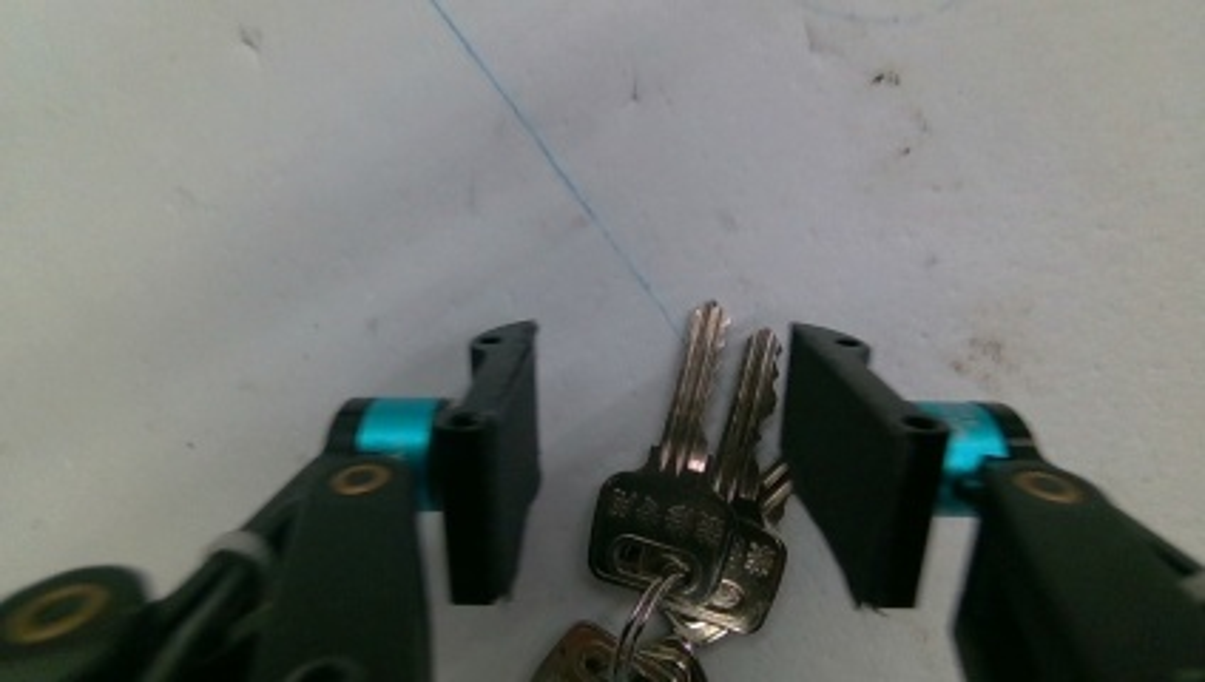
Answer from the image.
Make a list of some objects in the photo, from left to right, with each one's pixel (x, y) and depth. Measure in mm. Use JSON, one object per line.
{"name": "silver metal key", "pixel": [657, 518], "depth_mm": 107}
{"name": "metal key ring", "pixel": [660, 586], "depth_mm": 106}
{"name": "silver metal key", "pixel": [746, 592], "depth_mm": 106}
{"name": "silver metal key", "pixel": [774, 487], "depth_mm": 110}

